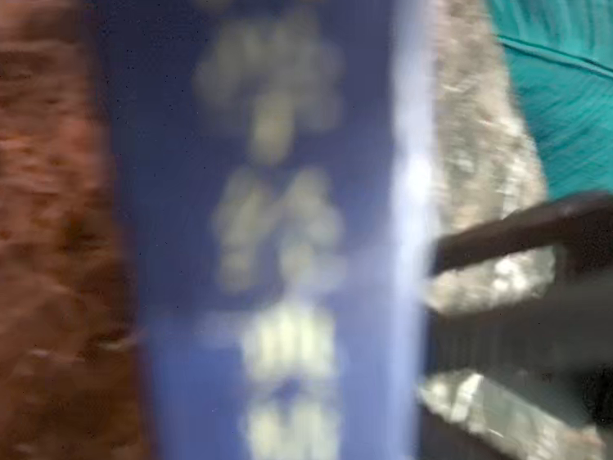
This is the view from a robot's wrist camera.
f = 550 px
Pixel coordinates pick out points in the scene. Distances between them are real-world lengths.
distance from pixel <523, 154> to pixel <51, 60>: 30 cm.
est. distance pixel <38, 111> to pixel <498, 181>: 26 cm.
farther from viewpoint pixel <36, 141> vs pixel <523, 154>: Pixel <523, 154>.
camera distance pixel <498, 181> minus pixel <449, 161>: 5 cm.
pixel <583, 169> vs pixel <38, 111> farther: Pixel <583, 169>.
distance camera to pixel <51, 60>: 12 cm.
range pixel <449, 161> to pixel <583, 169>: 24 cm.
